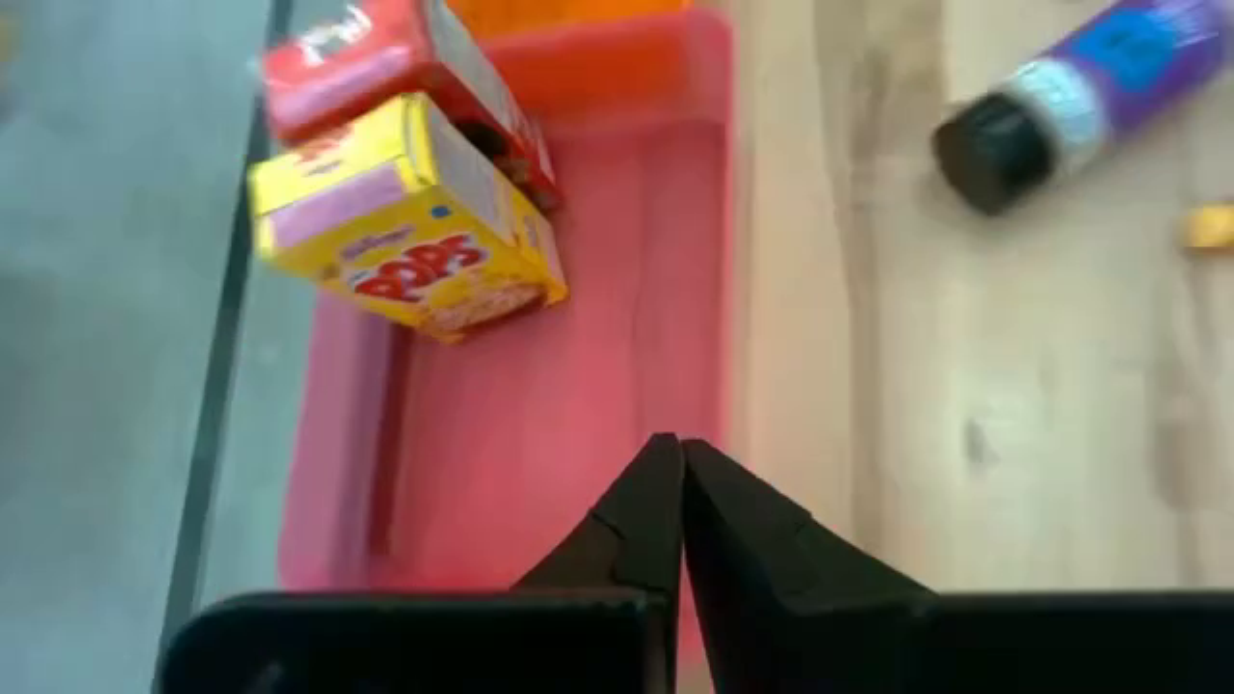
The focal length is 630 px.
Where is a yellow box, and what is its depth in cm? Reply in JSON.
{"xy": [396, 220], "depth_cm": 21.8}
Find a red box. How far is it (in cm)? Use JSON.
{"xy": [396, 49], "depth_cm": 22.1}
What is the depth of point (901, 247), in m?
0.281
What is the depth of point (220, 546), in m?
1.421
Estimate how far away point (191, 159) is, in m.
1.656
